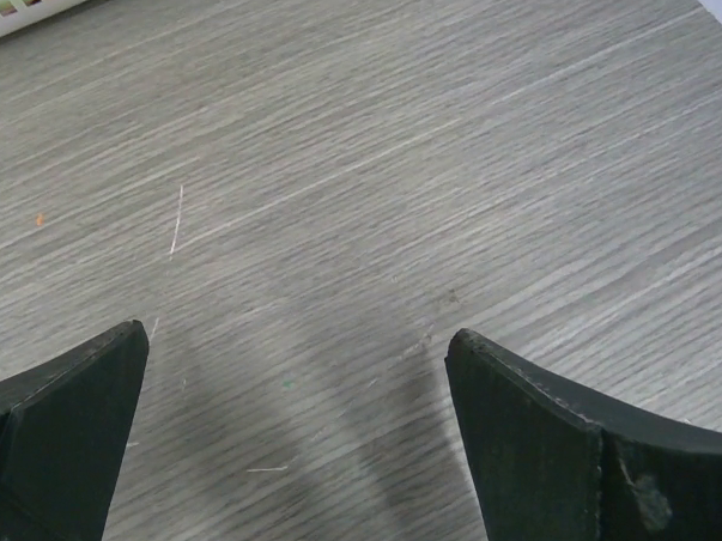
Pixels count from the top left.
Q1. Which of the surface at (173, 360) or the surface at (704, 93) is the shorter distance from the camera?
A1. the surface at (173, 360)

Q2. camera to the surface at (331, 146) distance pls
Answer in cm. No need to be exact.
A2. about 20 cm

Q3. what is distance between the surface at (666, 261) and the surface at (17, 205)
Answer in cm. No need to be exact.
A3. about 24 cm

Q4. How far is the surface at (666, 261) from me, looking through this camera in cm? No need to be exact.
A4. about 19 cm

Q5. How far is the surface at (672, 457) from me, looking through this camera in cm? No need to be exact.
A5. about 6 cm

